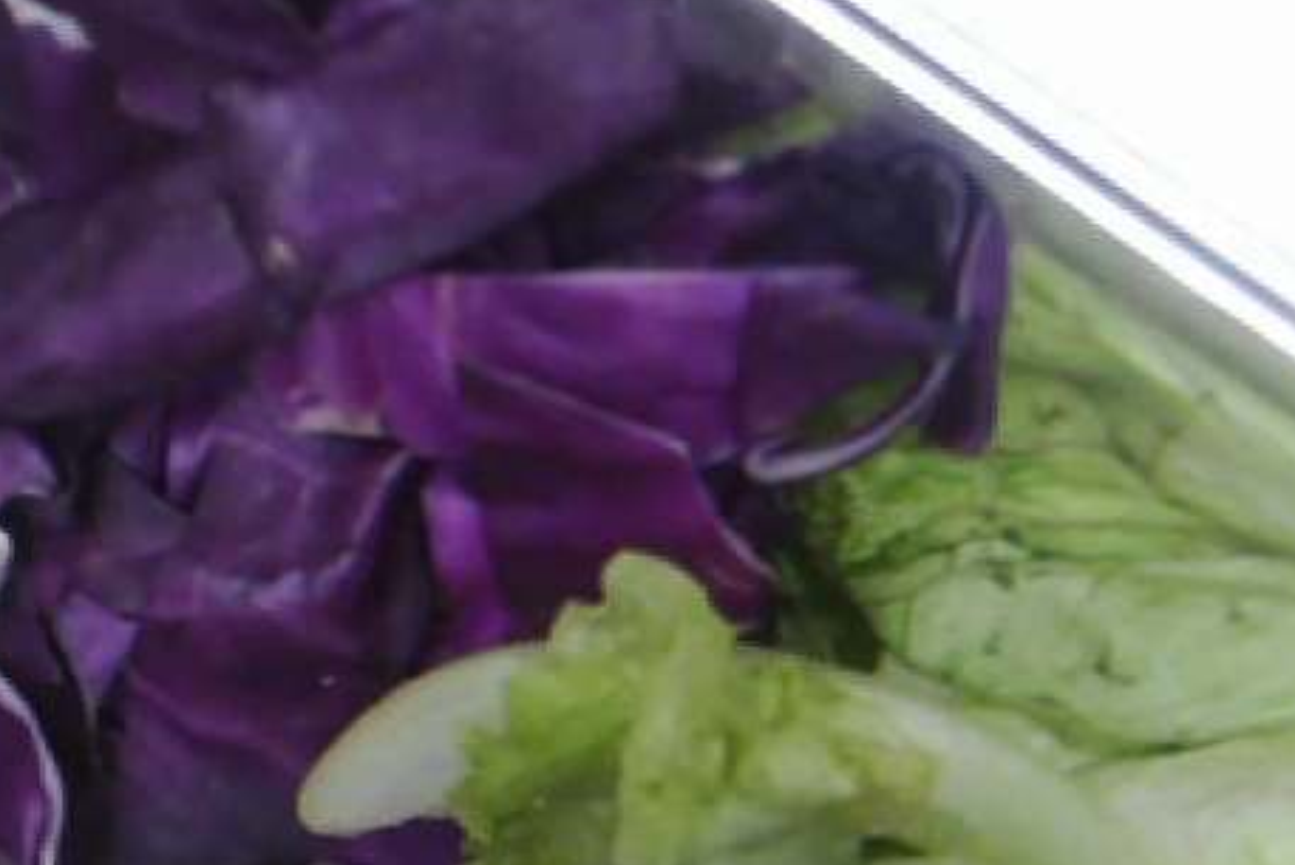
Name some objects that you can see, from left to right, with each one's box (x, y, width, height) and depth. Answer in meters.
1. purple cabbage piece: [258, 267, 680, 201]; 0.115 m
2. purple cabbage piece: [451, 369, 325, 272]; 0.123 m

